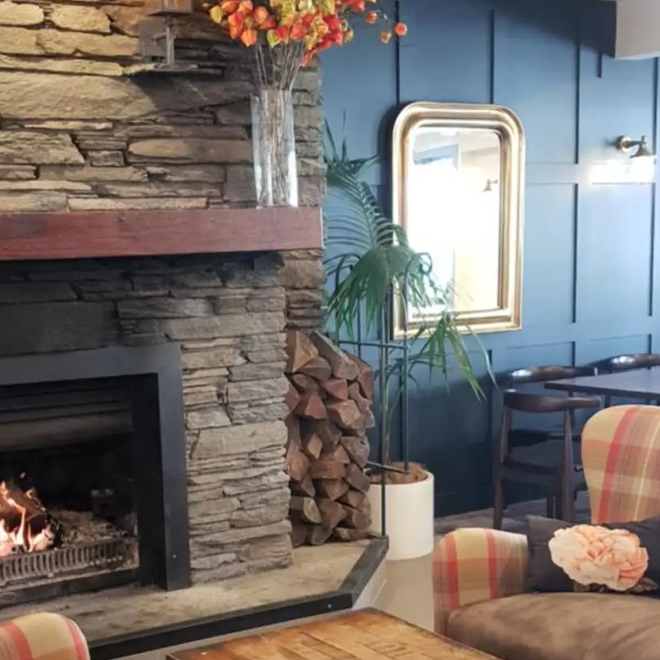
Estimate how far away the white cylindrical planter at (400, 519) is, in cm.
506.6
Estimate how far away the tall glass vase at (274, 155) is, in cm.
399.2
